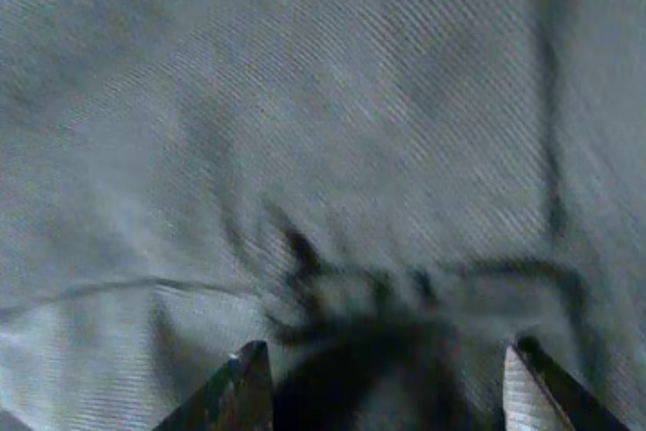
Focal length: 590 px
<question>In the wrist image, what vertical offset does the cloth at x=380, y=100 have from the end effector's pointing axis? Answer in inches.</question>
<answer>Up 1.6 inches.</answer>
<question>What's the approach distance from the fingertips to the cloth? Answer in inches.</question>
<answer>0.8 inches.</answer>
